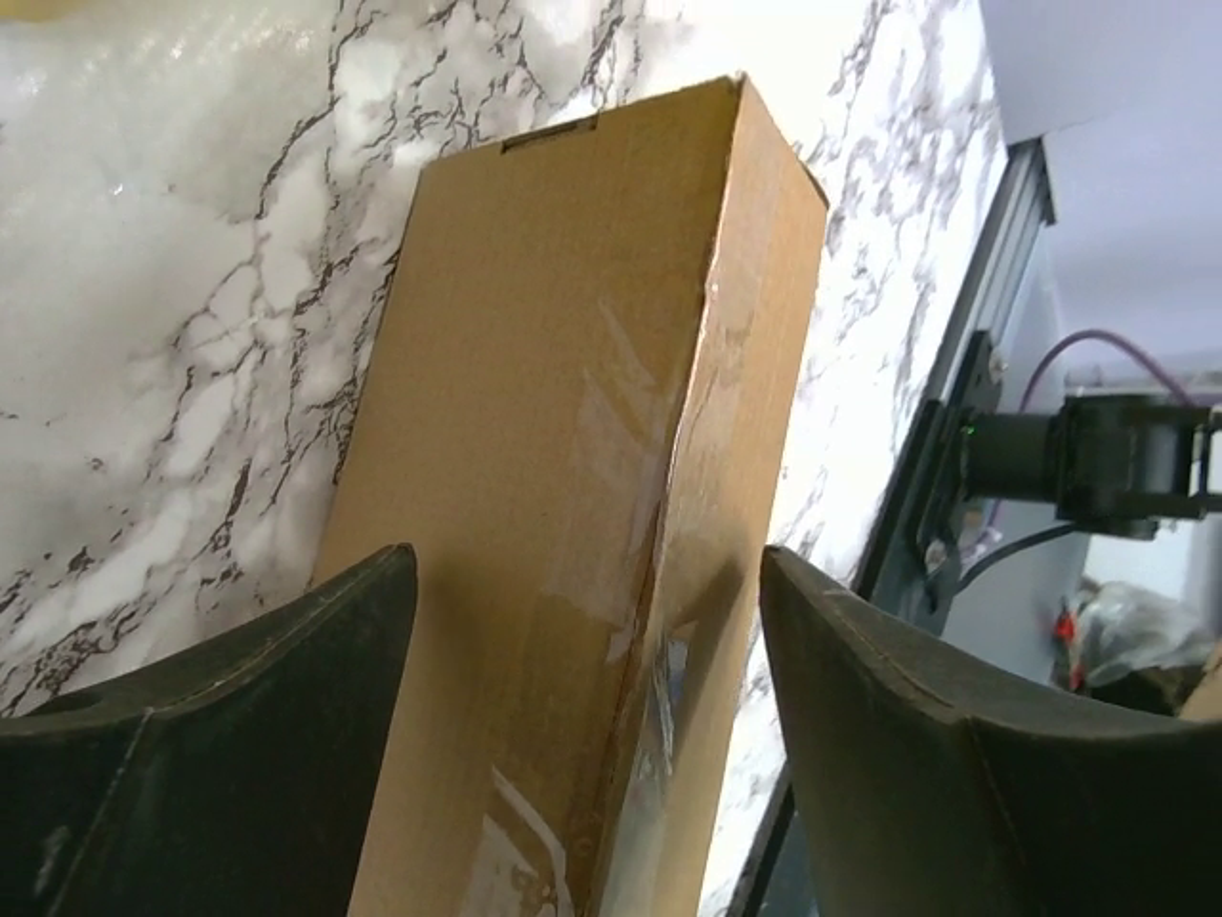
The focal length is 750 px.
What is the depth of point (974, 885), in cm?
6.4
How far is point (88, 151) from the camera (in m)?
0.142
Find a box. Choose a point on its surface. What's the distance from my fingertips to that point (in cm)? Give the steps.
Where the fingertips would meet: at (583, 562), depth ≈ 14.9 cm
Box: at (575, 411), depth ≈ 13.8 cm
Ahead = object depth - fingertip depth = 13.8 - 14.9 = -1.1 cm
Right of the fingertips ≈ -0.1 cm
Down from the fingertips ≈ -2.9 cm
Distance = sqrt(ahead^2 + right^2 + down^2) = sqrt((-1.1)^2 + (-0.1)^2 + (-2.9)^2) = 3.1 cm
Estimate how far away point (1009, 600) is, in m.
0.695
